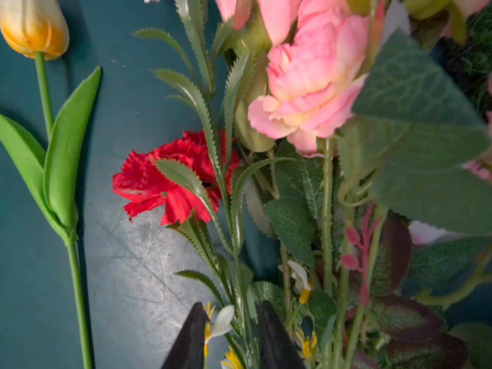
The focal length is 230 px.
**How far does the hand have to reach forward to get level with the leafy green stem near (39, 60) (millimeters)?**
100

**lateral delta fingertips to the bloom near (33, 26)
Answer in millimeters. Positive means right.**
-117

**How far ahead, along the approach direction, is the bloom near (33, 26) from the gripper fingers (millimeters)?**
98

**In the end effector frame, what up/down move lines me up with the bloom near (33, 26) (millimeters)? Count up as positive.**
111

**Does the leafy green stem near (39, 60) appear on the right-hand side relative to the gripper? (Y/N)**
N

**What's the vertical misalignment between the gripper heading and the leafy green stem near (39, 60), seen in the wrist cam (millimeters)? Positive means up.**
94

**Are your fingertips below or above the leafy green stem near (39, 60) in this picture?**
below

